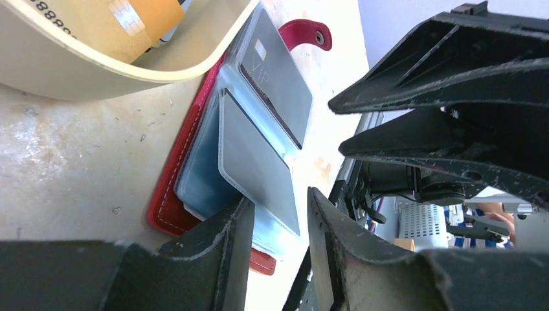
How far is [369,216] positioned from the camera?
0.406 metres

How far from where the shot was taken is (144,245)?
0.106m

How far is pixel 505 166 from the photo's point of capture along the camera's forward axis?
0.487 feet

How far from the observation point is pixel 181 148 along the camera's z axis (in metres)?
0.122

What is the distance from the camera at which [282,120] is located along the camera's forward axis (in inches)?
7.27

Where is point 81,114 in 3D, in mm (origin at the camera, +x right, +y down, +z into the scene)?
(-64, -13, 90)

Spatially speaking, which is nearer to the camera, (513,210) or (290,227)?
(290,227)

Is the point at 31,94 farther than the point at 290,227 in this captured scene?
No

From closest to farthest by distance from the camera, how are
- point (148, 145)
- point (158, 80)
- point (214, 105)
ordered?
1. point (158, 80)
2. point (148, 145)
3. point (214, 105)

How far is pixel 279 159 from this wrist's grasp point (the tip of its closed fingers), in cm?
3.9

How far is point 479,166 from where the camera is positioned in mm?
156

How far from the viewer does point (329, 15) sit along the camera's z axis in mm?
351

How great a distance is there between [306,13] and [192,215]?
24.0 centimetres

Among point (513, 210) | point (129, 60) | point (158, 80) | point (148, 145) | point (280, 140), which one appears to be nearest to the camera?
point (158, 80)

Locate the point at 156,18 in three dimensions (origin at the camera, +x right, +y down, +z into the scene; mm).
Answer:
(-44, -50, 100)

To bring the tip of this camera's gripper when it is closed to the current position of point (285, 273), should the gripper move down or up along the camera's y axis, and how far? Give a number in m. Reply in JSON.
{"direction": "down", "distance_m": 0.067}

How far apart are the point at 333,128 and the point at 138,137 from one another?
25.5 cm

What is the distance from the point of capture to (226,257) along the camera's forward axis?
74 millimetres

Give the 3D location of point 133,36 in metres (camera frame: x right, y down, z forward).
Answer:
(-0.048, -0.039, 0.092)

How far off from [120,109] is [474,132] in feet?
0.631

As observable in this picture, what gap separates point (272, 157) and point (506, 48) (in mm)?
131

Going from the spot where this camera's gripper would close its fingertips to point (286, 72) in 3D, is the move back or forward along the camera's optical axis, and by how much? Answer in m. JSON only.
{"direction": "forward", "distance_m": 0.046}

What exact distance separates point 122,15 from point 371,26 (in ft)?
2.027

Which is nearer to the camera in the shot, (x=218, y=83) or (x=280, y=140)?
(x=218, y=83)

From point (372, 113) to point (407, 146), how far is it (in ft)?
1.257

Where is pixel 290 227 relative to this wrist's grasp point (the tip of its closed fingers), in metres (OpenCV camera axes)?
(0.007, 0.024, 0.019)

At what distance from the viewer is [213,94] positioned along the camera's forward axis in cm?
13.6
